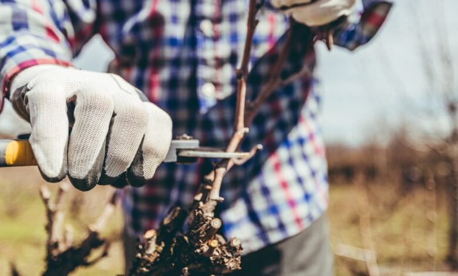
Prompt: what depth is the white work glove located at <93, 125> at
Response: roughly 44 cm

